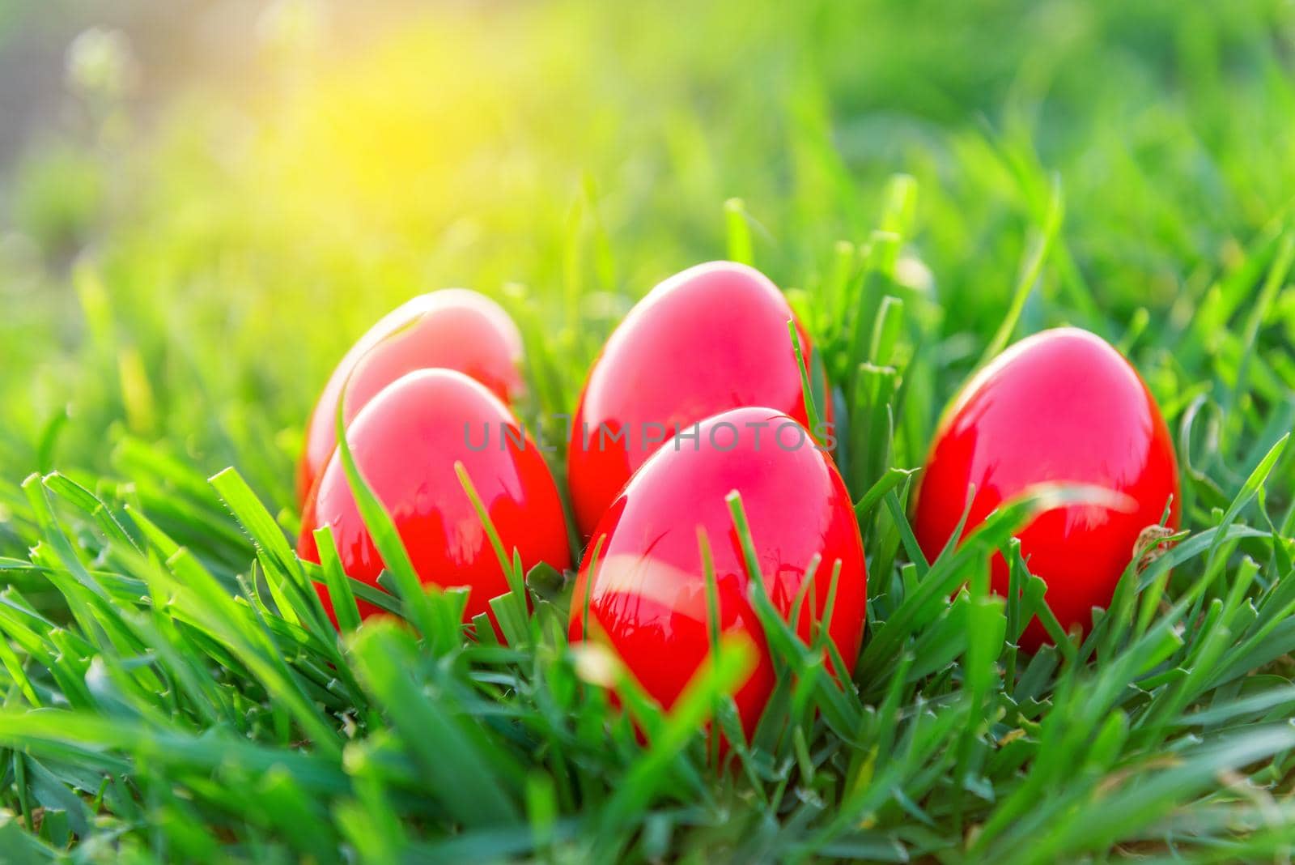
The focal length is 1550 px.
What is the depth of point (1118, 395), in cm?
25.9
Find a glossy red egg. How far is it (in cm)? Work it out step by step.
Position in the image: (672, 561)
Edges: (574, 639), (833, 465)
Size in pixels = sqrt((833 - 574)^2 + (639 - 465)^2) = 312 px
Physical size: about 4.7 cm
Depth = focal length * physical size / size in pixels = 1550 * 4.7 / 312 = 23.3 cm
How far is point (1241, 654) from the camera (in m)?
0.253
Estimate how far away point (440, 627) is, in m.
0.238
